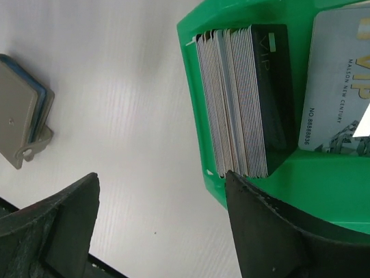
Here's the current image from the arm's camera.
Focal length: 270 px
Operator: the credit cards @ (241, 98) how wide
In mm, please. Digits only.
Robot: 56
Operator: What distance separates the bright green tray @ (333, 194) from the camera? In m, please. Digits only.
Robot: 0.147
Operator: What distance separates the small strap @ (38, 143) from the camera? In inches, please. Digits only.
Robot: 11.3
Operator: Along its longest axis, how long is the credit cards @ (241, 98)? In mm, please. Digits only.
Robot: 85
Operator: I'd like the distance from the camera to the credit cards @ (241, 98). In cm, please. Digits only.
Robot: 15.1
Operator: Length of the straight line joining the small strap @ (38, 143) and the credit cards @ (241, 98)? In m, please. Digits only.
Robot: 0.229
